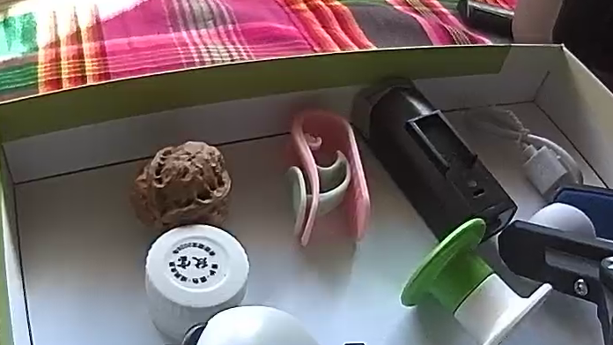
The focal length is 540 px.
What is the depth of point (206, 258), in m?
0.140
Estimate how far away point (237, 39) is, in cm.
24.4
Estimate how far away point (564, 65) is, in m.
0.217
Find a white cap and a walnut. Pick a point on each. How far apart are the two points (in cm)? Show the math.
White cap: pixel (195, 265), depth ≈ 13.9 cm
Walnut: pixel (185, 185), depth ≈ 14.6 cm
Offset in the image plane ≈ 2.1 cm
Depth offset = 14.6 - 13.9 = 0.7 cm
Straight-line distance = √(offset in the image plane² + depth offset²) = √(2.1² + 0.7²) = 2.2 cm
